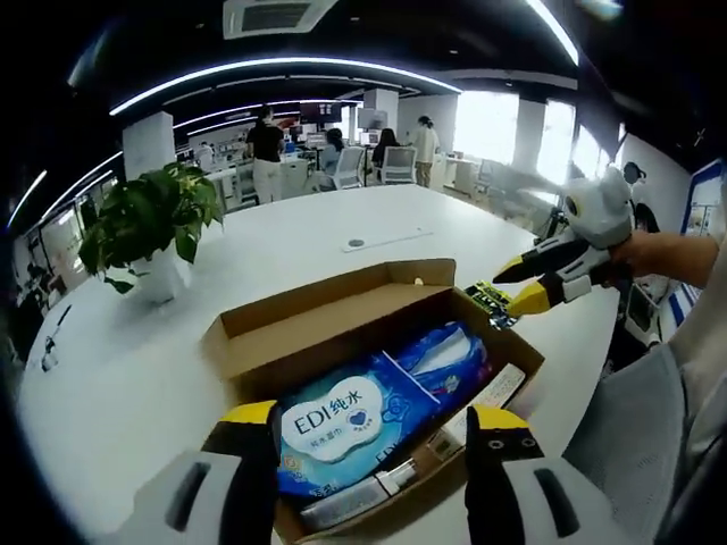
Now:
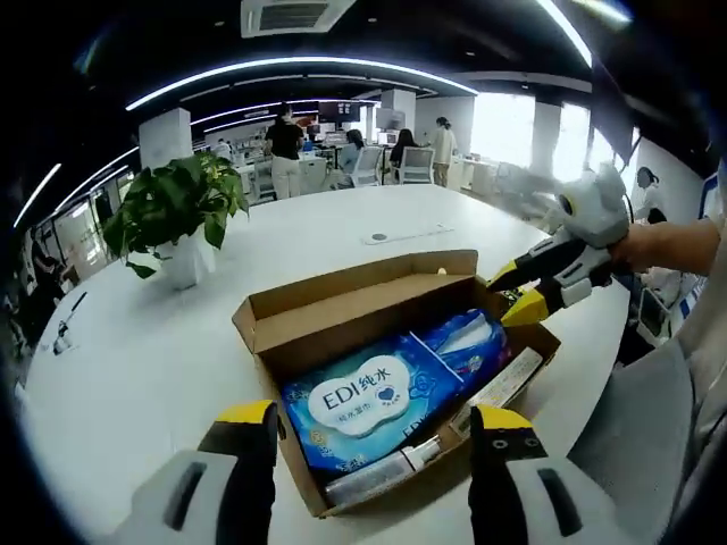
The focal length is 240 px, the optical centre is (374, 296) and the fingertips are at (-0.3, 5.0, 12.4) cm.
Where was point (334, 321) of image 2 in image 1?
[306, 340]
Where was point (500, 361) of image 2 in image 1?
[480, 379]
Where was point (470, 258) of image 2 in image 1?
[448, 267]
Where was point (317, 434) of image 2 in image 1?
[290, 459]
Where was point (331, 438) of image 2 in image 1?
[304, 463]
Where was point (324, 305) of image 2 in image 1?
[297, 321]
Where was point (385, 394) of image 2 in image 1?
[357, 418]
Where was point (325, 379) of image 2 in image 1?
[296, 403]
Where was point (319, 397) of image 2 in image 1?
[291, 422]
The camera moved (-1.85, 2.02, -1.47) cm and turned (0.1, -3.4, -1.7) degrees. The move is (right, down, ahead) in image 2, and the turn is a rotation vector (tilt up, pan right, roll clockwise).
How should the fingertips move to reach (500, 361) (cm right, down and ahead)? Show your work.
In image 1: (480, 379)
Lens distortion: significant, but it mostly cancels in the depth
Corrected for the turn = (480, 379) rotated by (-0.1, 3.4, 1.7) degrees = (495, 385)
Disparity in y = 385 - 361 = 24 px
Pixels from centre = 385 - 296 = 89 px
Depth = (focal length * move down - pixels from centre * move ahead) / disparity = (240 * 2.02 - 89 * (-1.47)) / 24 = (484.8 - (-130.83)) / 24 = 615.63 / 24 = 25.7 cm
Right of the camera ~ 15.3 cm
Down from the camera ~ 8.0 cm
From the fingertips = (right, down, depth) - fingertips = (15.3, 8.0, 25.7) - (-0.3, 5.0, 12.4) = (15.6, 3.0, 13.3) cm
Between the fingers? no
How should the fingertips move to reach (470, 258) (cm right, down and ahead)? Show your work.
In image 1: (448, 267)
Lens distortion: too large to triangulate
Depth ~ 32.7 cm
Right of the camera ~ 14.0 cm
Down from the camera ~ -5.5 cm
From the fingertips = (right, down, depth) - fingertips = (14.0, -5.5, 32.7) - (-0.3, 5.0, 12.4) = (14.3, -10.5, 20.3) cm
Between the fingers? no
